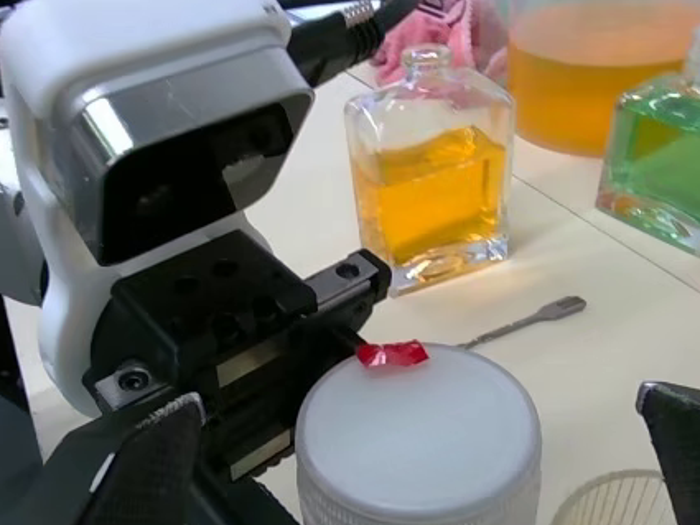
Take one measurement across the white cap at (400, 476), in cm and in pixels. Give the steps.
Real size ≈ 4.1 cm
Edge pixels: (298, 476), (539, 476)
Size in the image = 539 − 298 = 241 px
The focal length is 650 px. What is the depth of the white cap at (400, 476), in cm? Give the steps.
Distance = focal length × real size / size in the image = 650 × 4.1 / 241 = 11.1 cm
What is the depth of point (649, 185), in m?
0.440
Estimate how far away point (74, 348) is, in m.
0.146
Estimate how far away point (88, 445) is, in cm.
7.6
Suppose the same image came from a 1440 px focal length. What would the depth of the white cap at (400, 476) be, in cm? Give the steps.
Distance = focal length × real size / size in the image = 1440 × 4.1 / 241 = 24.5 cm
